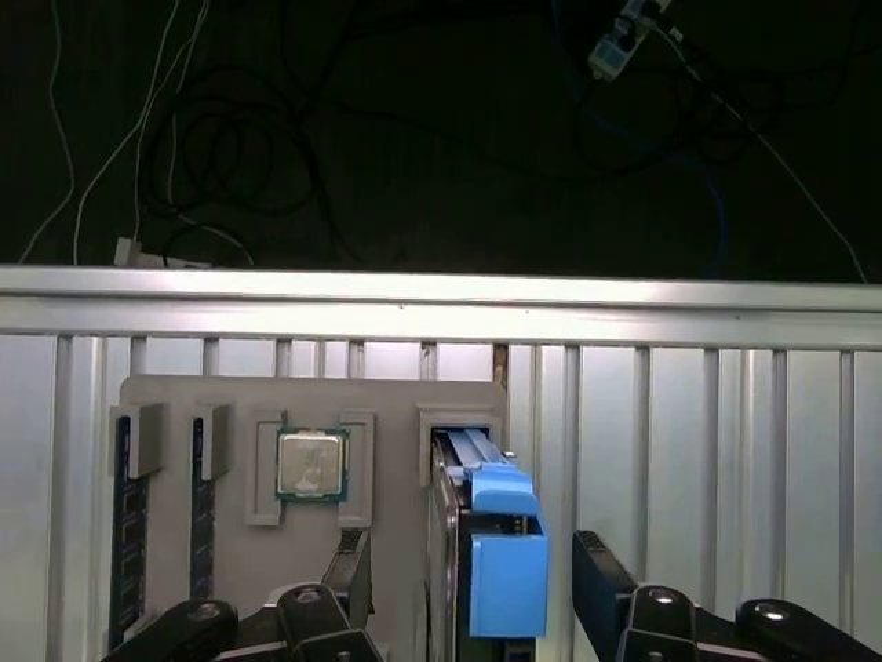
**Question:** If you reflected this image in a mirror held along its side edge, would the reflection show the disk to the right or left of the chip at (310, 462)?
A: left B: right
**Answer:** A: left

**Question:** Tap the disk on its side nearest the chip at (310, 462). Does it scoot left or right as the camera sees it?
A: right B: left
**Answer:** A: right

